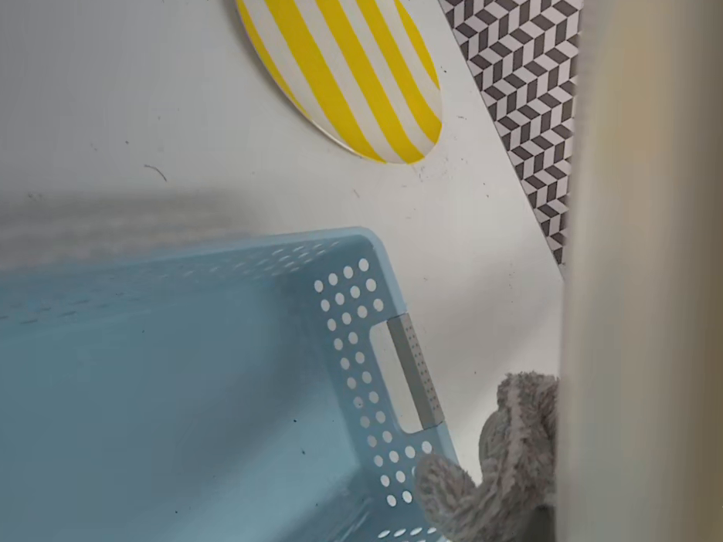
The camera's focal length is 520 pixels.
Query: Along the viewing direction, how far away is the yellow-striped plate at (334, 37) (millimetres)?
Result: I'd estimate 579 millimetres.
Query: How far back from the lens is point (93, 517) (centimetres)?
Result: I'd say 34.2 centimetres.
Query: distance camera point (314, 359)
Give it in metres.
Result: That's 0.447 metres.
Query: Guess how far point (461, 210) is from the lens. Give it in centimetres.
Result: Estimated at 65.6 centimetres.
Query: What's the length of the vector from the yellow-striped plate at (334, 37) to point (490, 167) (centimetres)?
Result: Just about 28.2 centimetres.
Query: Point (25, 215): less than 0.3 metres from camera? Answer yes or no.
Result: no
